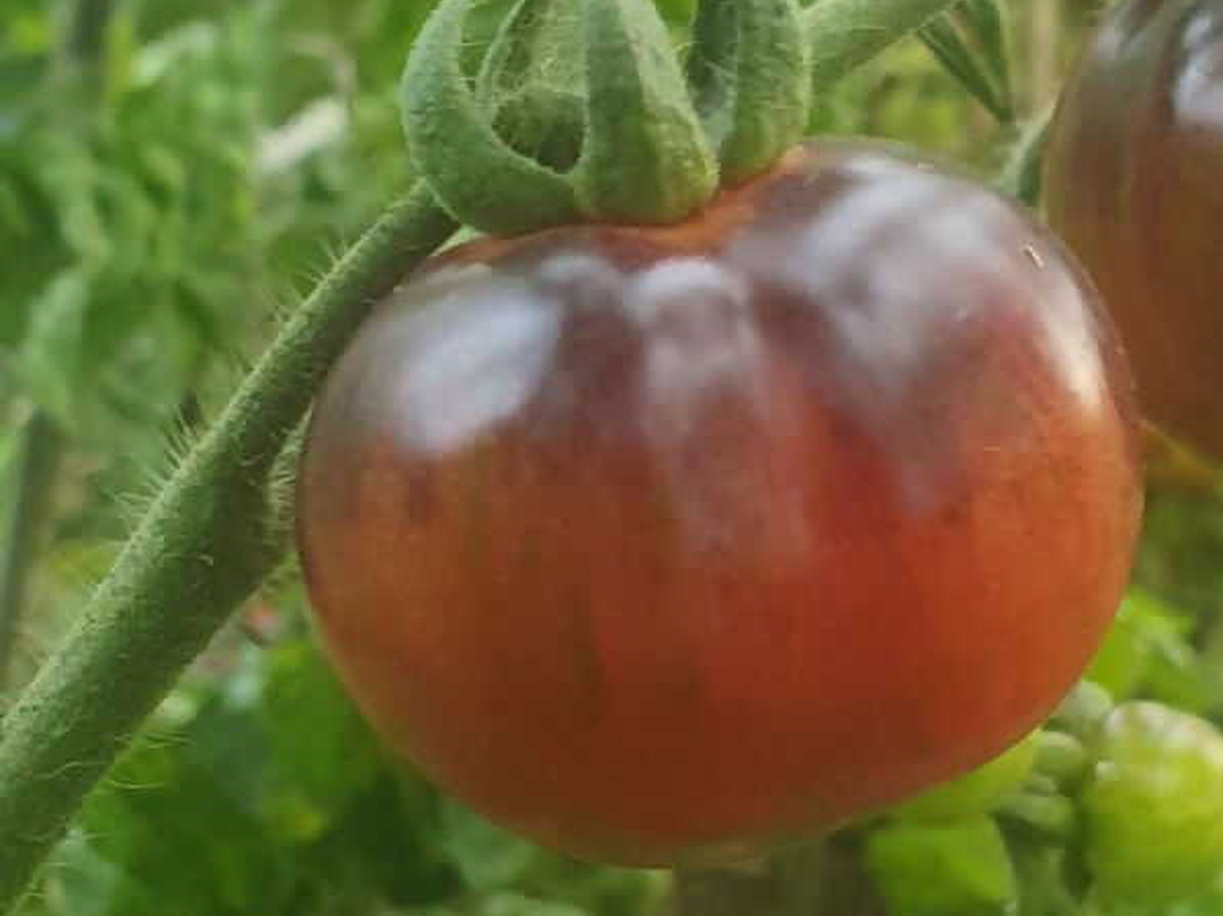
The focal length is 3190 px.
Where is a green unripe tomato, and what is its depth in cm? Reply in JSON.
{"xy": [1160, 804], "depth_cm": 26.6}
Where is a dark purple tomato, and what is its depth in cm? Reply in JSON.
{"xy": [724, 505], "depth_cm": 18.3}
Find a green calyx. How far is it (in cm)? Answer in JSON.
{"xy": [597, 62], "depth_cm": 18.7}
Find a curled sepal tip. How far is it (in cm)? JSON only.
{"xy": [728, 19], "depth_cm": 19.9}
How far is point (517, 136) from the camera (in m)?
0.198
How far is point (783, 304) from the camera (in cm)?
18.6
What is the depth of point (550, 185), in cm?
19.2
